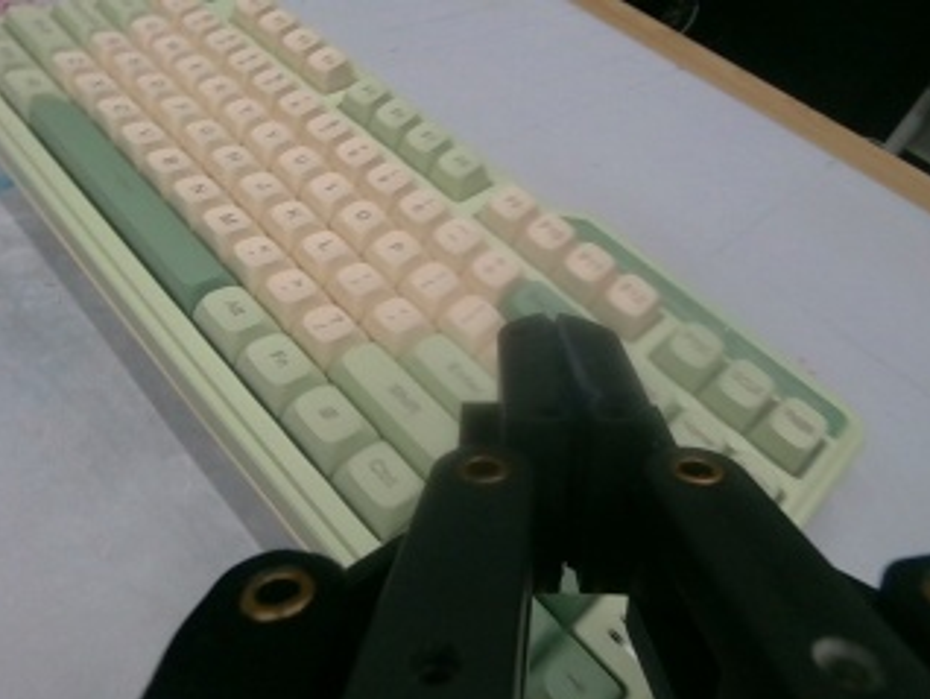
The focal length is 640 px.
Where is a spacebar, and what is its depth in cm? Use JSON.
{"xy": [133, 206], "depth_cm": 20.9}
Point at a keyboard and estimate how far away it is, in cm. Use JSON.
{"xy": [311, 250], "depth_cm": 20.9}
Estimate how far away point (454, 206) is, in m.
0.240
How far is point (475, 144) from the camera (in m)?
0.322
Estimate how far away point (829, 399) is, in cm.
20.9
